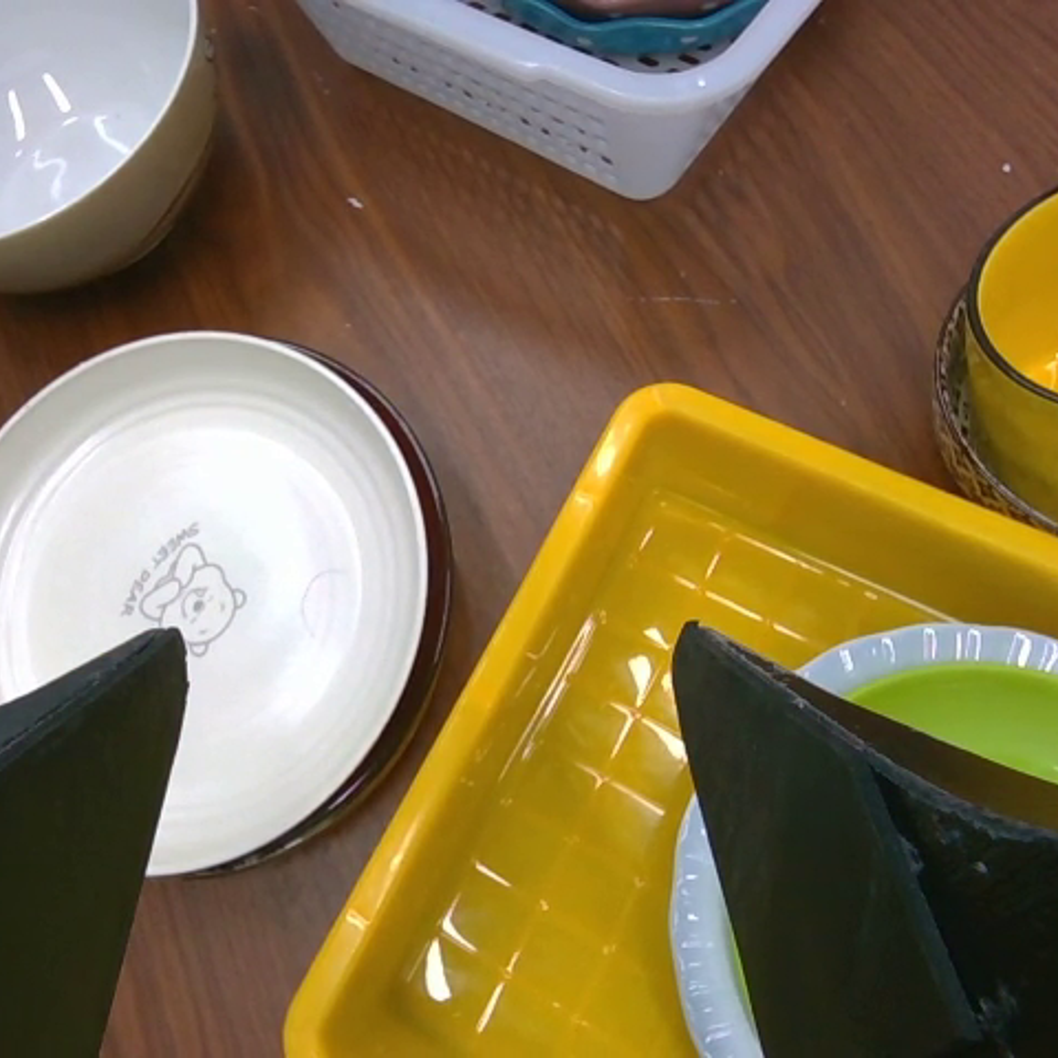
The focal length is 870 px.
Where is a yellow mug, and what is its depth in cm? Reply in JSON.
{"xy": [1045, 281], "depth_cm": 26.9}
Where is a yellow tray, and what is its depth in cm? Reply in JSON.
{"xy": [501, 924], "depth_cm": 30.3}
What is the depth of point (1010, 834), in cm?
6.2
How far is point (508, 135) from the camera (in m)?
0.395
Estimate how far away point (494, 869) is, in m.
0.308
